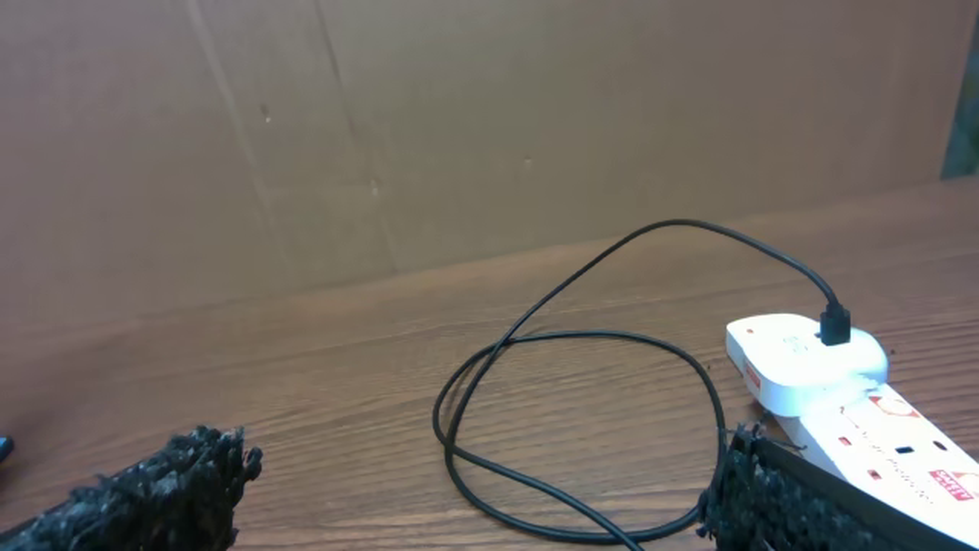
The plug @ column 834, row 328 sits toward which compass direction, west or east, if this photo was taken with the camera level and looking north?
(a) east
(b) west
a
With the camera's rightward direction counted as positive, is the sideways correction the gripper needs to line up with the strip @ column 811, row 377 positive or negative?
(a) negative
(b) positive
b
